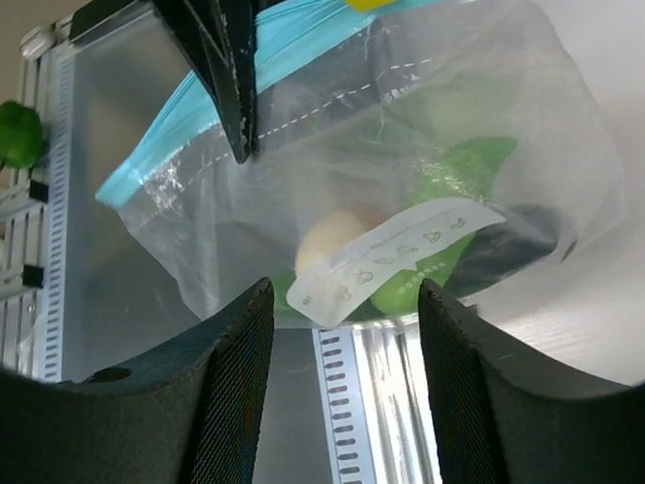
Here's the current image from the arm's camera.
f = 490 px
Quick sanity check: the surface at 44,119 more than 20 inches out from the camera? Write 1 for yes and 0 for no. 1
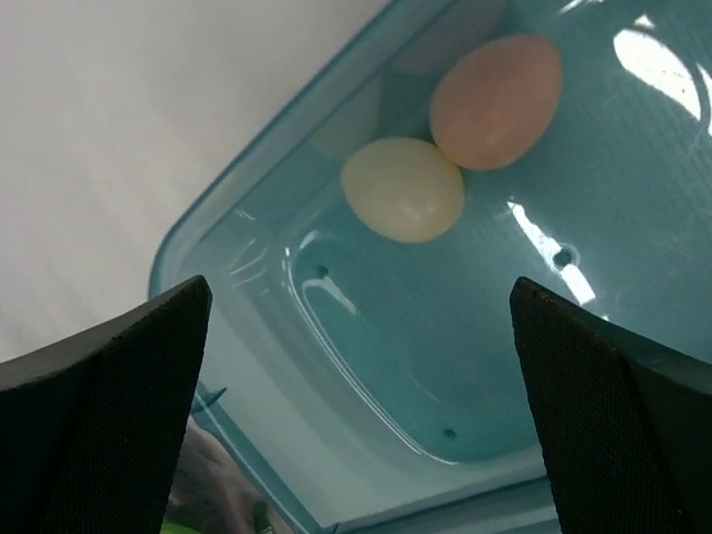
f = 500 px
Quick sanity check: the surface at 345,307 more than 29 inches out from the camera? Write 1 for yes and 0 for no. 0
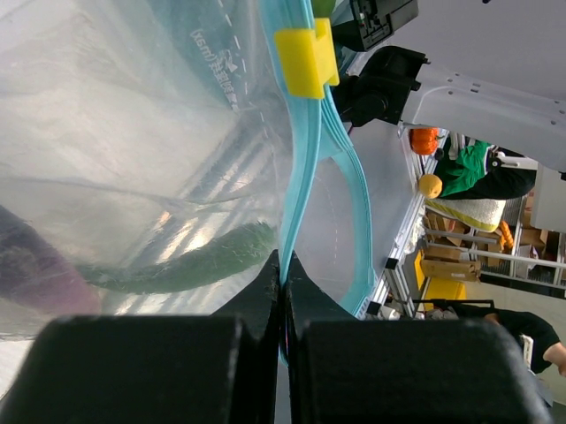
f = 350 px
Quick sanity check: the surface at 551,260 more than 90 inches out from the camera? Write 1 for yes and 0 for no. 1
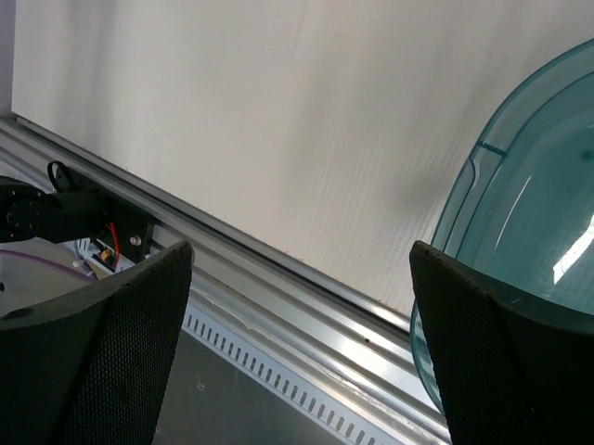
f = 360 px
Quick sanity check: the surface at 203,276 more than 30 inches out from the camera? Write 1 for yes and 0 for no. 0
